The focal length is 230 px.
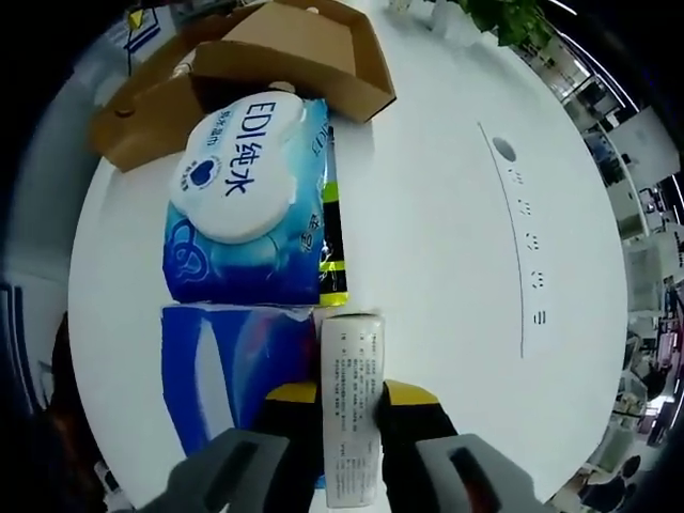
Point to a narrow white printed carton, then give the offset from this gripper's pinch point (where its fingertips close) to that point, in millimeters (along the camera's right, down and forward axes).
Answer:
[350, 358], offset (-12, -21, -39)

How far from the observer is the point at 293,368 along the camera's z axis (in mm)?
99

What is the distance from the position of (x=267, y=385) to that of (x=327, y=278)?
0.082 m

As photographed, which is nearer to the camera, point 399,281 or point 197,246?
point 197,246

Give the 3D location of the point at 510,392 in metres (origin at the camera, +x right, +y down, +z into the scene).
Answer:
(0.161, 0.119, 0.164)

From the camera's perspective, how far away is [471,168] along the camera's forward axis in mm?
194

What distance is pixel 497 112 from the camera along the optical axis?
0.229 metres

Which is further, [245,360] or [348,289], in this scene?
[348,289]

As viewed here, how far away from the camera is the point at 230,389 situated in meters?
0.084

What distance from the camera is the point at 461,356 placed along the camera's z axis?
0.532 ft

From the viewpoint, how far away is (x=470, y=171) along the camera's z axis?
0.193 m

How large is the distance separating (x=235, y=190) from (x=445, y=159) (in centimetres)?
19.3

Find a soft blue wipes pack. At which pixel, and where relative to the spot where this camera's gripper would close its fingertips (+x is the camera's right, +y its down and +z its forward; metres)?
(251, 203), offset (-0.056, -0.088, -0.037)

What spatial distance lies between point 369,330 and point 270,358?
46 mm

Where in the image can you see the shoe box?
(289, 53)

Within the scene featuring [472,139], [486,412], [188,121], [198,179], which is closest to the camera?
[198,179]

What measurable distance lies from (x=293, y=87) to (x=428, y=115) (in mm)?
159

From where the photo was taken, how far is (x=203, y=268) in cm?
9.5

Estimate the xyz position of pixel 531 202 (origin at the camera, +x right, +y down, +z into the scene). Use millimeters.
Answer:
(224, -91, 204)

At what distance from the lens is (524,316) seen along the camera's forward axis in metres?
0.178
